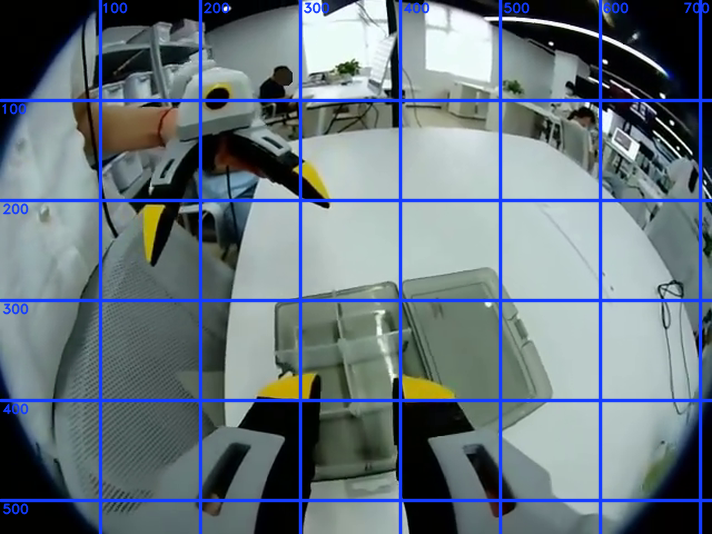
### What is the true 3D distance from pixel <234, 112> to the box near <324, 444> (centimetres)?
Around 30.1 centimetres, point to point.

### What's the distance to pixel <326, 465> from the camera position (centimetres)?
Approximately 15.0 centimetres.

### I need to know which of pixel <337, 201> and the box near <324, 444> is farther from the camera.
Pixel <337, 201> is farther.

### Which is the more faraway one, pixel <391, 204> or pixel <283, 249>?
Pixel <391, 204> is farther.

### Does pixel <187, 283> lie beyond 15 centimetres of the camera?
Yep

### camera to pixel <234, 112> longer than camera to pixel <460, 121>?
Nope

